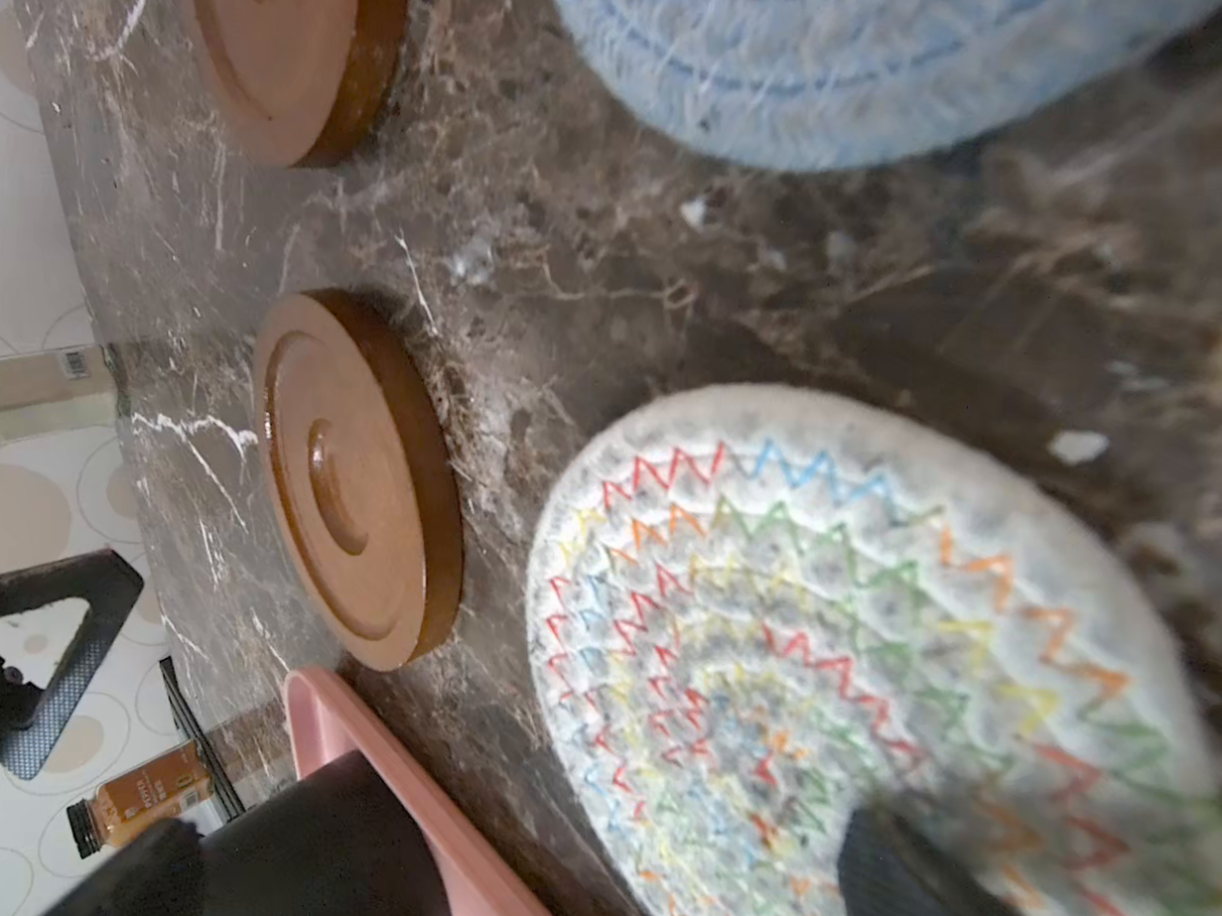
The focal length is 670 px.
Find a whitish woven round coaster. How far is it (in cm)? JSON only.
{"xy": [828, 620], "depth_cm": 8.8}
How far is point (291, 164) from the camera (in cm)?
16.8
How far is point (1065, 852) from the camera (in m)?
0.07
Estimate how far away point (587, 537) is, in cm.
11.8
